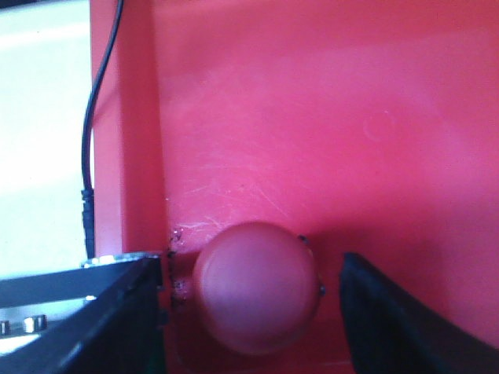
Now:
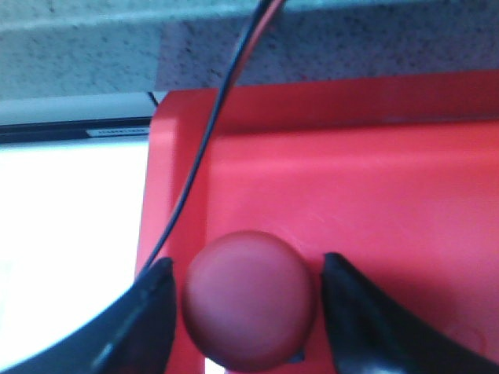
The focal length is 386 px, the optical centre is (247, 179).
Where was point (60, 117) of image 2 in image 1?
out of view
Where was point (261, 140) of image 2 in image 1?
out of view
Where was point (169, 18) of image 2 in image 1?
out of view
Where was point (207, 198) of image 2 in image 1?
[155, 39]
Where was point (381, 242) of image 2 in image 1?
[313, 57]
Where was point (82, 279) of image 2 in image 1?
[51, 123]
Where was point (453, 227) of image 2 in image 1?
[375, 36]
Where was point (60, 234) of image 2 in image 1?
[23, 88]
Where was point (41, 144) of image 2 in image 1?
out of view
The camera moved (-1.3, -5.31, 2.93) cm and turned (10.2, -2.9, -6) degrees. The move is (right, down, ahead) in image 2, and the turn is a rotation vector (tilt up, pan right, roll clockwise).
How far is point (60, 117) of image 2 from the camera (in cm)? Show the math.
In image 1: out of view, so can't triangulate
Depth ≈ 22.2 cm
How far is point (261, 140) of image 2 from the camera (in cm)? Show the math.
In image 1: out of view, so can't triangulate
Depth ≈ 21.2 cm
